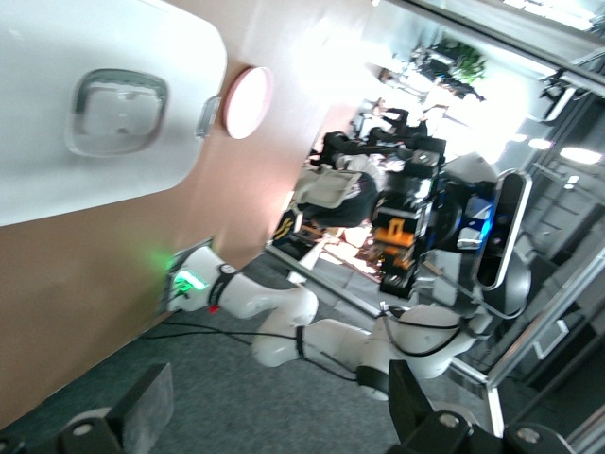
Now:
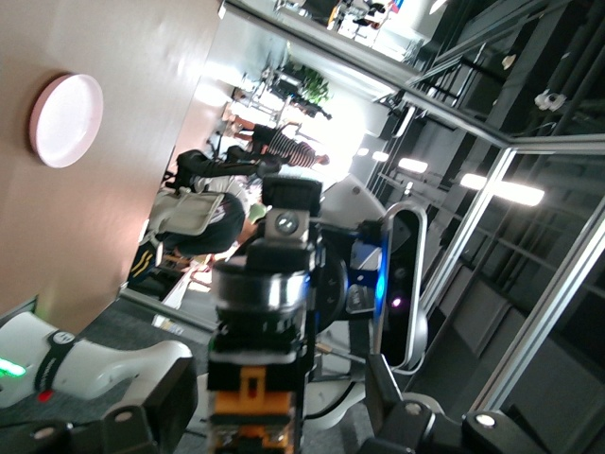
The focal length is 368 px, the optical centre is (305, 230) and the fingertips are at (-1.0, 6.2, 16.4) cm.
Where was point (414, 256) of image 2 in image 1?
[514, 209]
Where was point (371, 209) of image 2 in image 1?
[489, 174]
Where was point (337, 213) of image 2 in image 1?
[462, 174]
